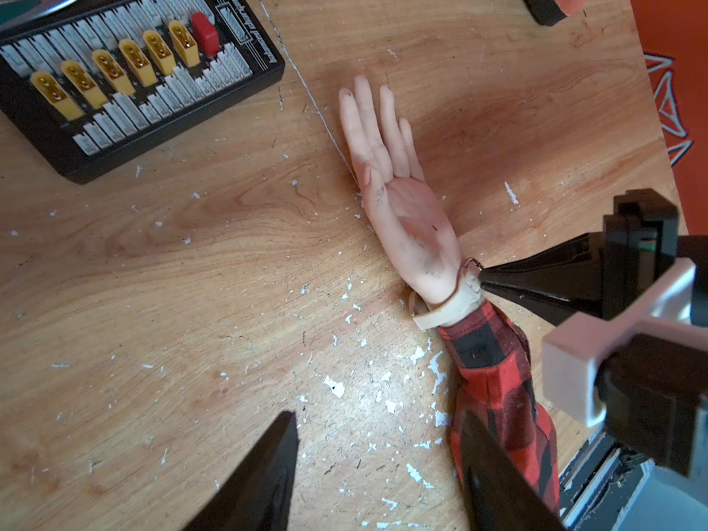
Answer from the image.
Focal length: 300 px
### What is the distance between the camera and point (x=60, y=123)? In meters, please.
0.165

### Find the distance between point (x=430, y=406) and the camera. In meters, please.
0.263

### how far away is point (x=351, y=442) from the camera in this shot
In meters, please.
0.236

